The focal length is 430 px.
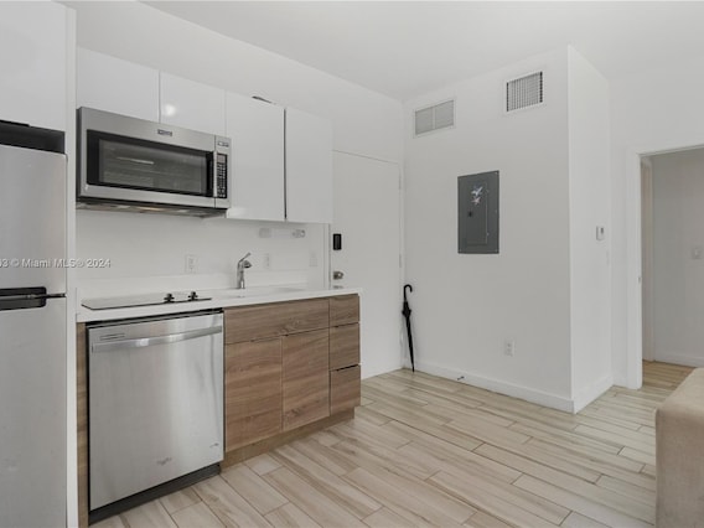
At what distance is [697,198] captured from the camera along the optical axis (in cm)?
443

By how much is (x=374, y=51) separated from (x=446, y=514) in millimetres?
3070

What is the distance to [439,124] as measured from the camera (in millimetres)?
4054

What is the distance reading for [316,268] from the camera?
360 cm

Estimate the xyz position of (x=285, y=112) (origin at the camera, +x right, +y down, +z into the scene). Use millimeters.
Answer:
(-456, -1044, 2947)

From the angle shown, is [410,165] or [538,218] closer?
[538,218]

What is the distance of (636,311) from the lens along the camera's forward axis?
375 cm

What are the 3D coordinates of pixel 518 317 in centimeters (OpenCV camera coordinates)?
(136, 44, 351)

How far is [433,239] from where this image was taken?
4116mm

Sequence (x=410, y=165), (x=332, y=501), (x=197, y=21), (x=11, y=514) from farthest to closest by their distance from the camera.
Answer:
(x=410, y=165), (x=197, y=21), (x=332, y=501), (x=11, y=514)

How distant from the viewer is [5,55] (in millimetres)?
1589

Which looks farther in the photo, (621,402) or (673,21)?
(621,402)

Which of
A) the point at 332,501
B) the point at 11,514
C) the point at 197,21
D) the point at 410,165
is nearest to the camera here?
the point at 11,514

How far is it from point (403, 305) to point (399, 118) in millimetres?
1893

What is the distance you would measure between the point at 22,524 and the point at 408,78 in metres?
3.85

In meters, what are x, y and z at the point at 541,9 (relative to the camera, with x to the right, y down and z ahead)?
(1.18, -1.60, 2.70)

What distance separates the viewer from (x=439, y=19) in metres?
2.83

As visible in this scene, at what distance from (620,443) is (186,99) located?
335 cm

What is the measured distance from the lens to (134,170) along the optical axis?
2.25 meters

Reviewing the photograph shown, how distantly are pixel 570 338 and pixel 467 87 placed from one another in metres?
2.29

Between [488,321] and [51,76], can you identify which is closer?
[51,76]

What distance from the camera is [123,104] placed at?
87.9 inches

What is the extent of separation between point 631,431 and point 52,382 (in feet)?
10.9
